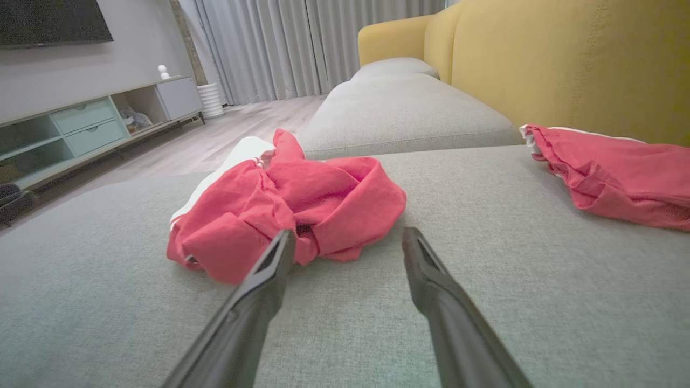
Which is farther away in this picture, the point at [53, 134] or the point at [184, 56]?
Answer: the point at [184, 56]
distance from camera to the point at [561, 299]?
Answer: around 0.17m
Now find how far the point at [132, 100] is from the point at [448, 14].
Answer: around 2.71m
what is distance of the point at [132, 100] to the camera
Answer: around 2.39m
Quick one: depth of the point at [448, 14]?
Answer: around 1.47m
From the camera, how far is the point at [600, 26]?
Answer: around 0.41m
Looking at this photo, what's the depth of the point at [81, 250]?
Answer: around 0.29m
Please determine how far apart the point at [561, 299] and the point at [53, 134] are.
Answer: around 2.50m
